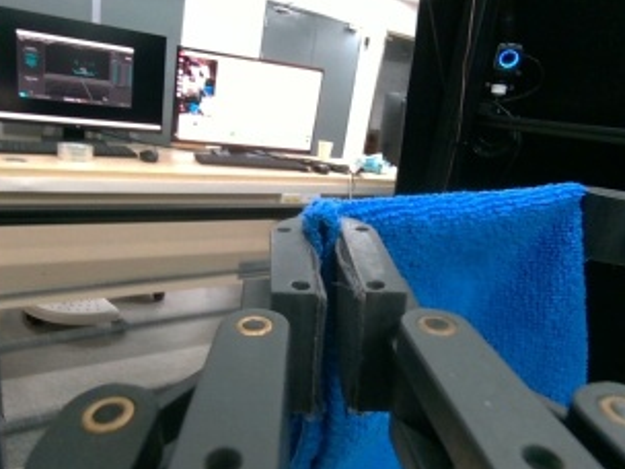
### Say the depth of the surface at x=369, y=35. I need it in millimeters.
4976 mm

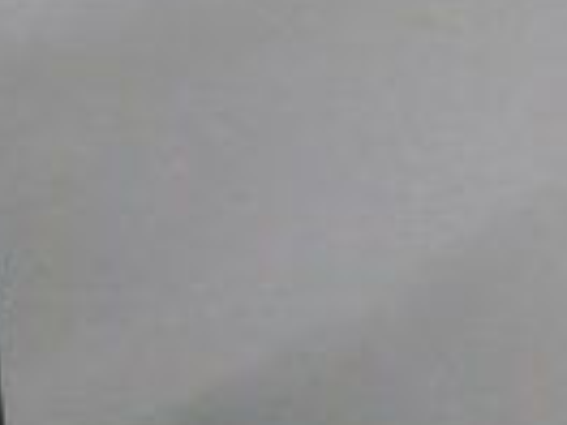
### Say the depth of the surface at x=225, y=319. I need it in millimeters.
145 mm

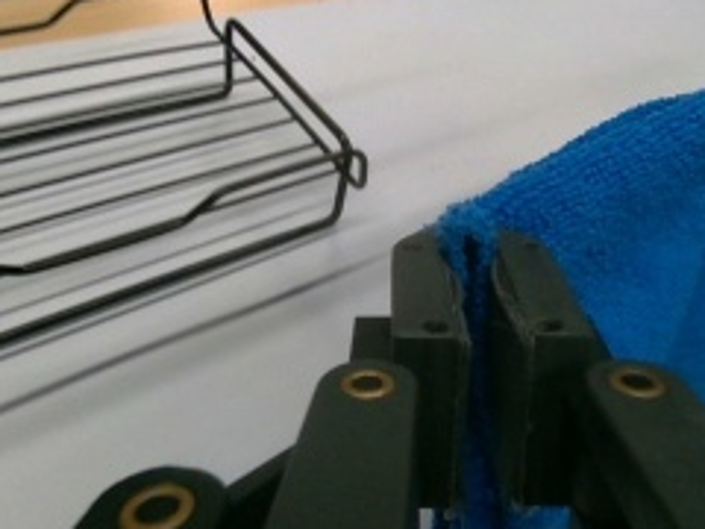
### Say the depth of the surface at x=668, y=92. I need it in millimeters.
407 mm

